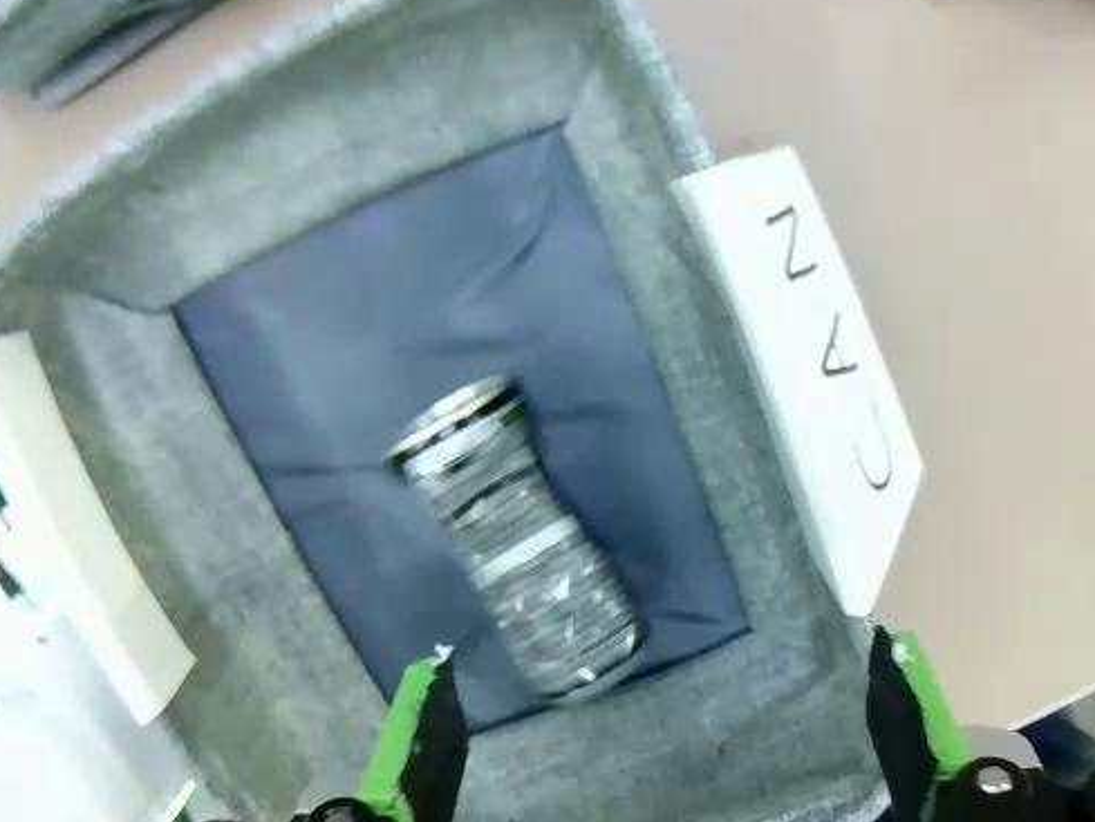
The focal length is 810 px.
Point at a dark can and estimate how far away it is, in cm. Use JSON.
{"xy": [522, 547], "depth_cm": 27.1}
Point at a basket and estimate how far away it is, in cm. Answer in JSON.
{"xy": [654, 113], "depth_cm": 18.8}
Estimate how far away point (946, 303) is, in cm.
29.9
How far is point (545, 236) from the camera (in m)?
0.27
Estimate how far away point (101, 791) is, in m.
0.33
